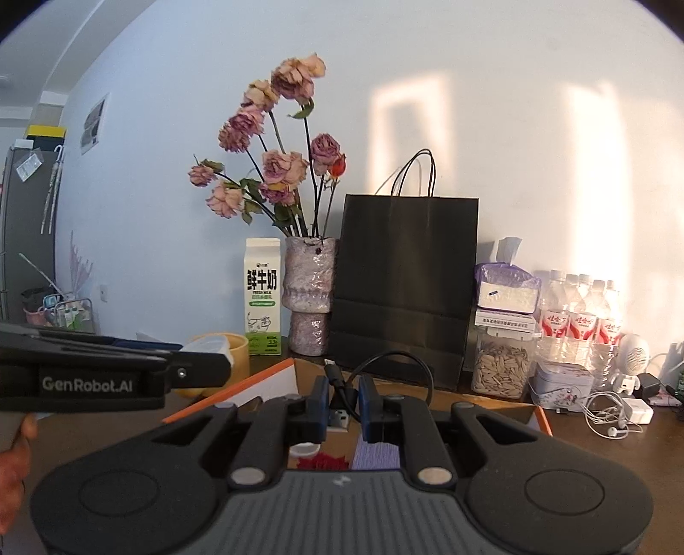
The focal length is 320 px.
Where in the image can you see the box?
(240, 399)

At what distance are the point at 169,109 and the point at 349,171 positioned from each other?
86.5 centimetres

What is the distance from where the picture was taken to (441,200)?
49.8 centimetres

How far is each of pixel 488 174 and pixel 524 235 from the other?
0.455 feet

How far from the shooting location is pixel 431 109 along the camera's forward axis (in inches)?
22.33

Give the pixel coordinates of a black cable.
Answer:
[342,395]

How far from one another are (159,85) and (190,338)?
1094 millimetres

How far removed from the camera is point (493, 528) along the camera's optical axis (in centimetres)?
3.8

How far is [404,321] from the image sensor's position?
1.820ft

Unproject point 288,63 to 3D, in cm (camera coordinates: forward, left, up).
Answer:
(35.8, 8.0, 35.7)

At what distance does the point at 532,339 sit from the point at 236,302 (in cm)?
73.9

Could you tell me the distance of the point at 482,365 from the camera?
1.622 ft

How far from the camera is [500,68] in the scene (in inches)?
18.87

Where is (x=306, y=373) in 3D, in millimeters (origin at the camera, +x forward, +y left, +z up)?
(427, 51, -91)

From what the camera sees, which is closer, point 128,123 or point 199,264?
point 199,264

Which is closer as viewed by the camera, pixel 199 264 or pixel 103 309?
pixel 199 264

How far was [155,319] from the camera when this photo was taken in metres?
1.068

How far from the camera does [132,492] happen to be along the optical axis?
42 millimetres
